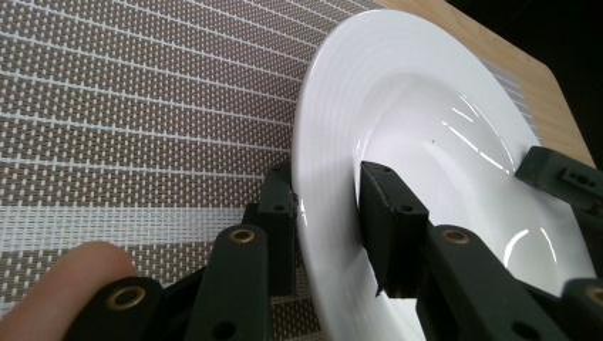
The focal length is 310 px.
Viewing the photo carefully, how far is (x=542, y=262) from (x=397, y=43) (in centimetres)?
15.1

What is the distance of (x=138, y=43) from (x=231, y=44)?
3.7 cm

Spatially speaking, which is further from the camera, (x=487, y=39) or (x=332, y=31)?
(x=487, y=39)

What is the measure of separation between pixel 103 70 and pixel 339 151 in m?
0.080

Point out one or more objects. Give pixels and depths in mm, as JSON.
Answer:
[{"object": "plate", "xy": [428, 120], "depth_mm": 174}]

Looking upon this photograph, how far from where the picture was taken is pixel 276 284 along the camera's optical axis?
0.077 meters

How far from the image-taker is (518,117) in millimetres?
201

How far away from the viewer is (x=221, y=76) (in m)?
0.124

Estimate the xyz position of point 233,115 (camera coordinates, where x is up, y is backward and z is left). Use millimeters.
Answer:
(22, -121, 27)

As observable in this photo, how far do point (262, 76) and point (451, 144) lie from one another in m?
0.120

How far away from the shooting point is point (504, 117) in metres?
0.194

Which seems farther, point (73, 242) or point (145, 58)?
point (145, 58)

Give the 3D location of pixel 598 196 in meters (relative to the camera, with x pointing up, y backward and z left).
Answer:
(-0.015, -0.175, -0.169)

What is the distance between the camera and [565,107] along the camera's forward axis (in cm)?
42.5

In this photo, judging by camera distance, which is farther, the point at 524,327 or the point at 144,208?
the point at 144,208

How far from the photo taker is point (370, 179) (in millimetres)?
87

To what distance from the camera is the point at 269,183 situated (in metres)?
0.085

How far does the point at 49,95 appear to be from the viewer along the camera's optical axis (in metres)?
0.088
